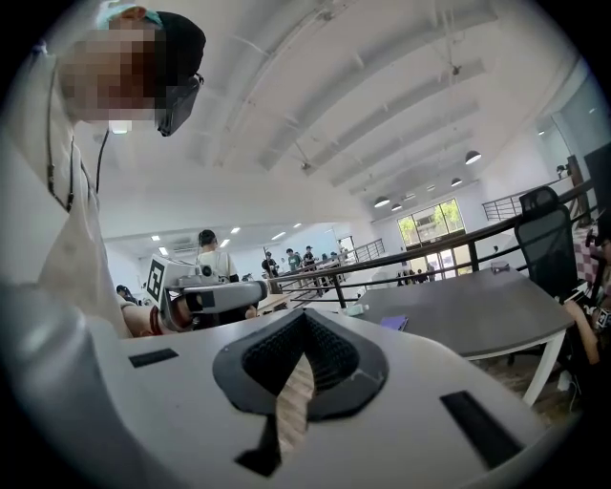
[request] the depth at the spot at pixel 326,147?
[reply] 3.35 m
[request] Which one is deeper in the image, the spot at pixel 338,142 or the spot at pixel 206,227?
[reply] the spot at pixel 338,142
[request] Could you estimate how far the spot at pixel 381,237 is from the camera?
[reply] 6.38 m
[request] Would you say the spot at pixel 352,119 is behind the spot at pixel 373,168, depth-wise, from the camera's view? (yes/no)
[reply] no
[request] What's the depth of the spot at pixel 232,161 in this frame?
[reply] 2.72 m
